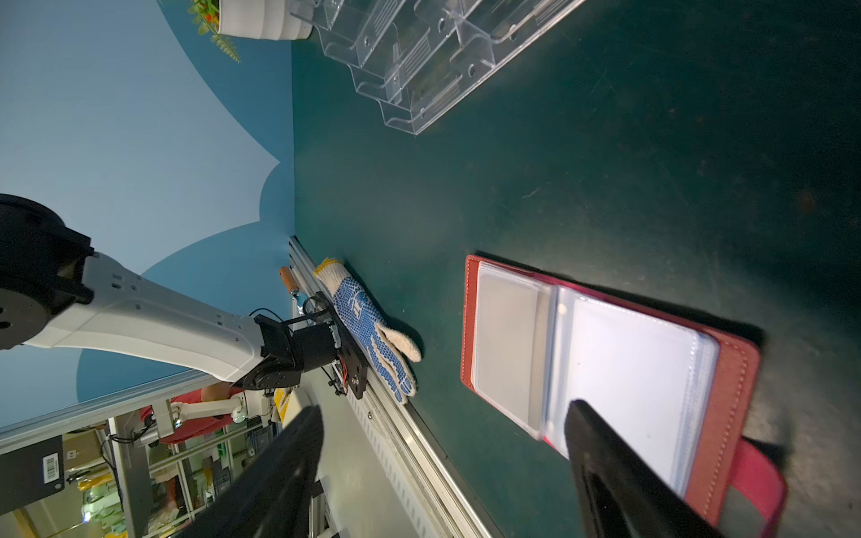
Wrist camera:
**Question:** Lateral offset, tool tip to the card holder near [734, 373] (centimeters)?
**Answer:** 11.6 cm to the right

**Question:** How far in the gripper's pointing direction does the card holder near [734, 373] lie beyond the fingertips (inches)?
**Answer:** around 1.1 in

